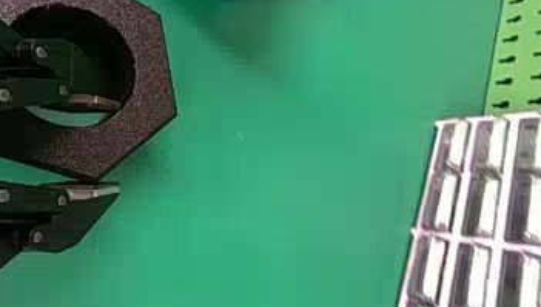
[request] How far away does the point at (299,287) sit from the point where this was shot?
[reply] It's roughly 30.3 cm from the lens.
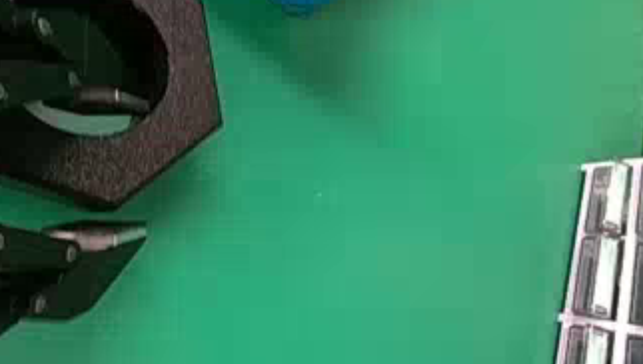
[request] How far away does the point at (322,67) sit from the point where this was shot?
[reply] It's roughly 25.2 cm from the lens.
